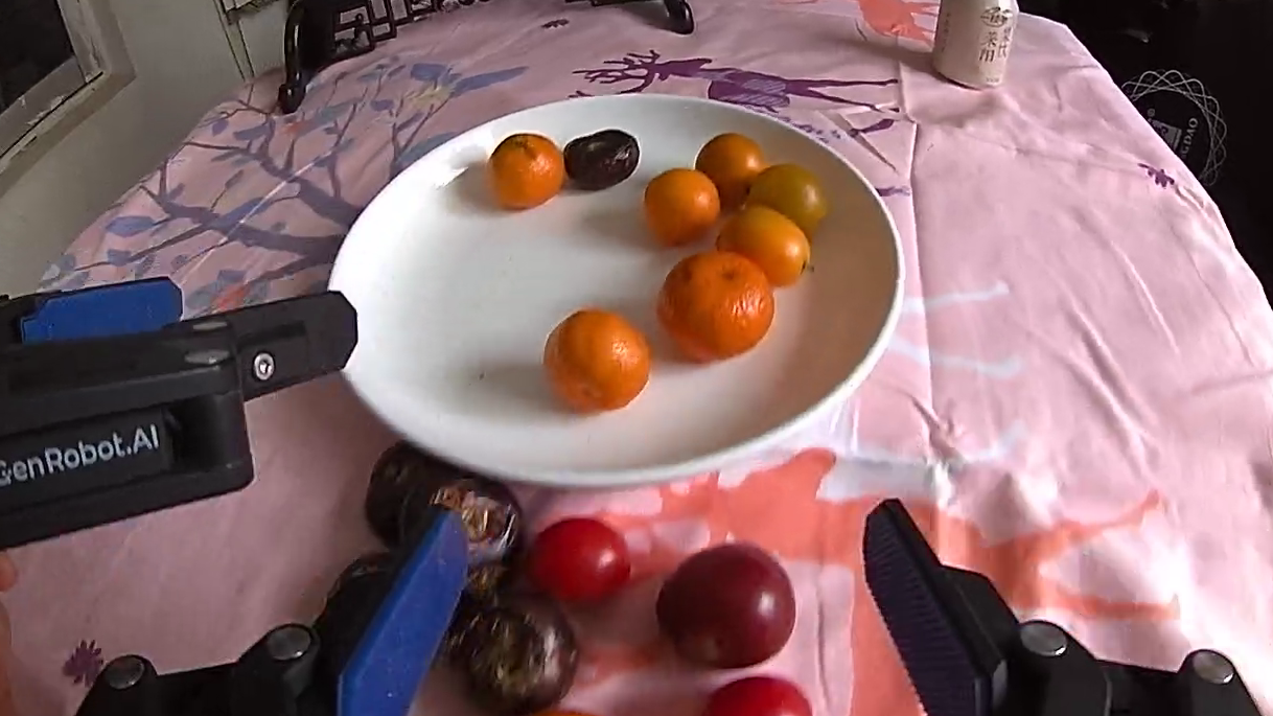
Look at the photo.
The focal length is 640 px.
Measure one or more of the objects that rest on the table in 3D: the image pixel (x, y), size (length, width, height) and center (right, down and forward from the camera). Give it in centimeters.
1. red cherry tomato: [577, 559]; [3.1, 2.3, 2.3]; [-1.8, 6.7, 19.8] cm

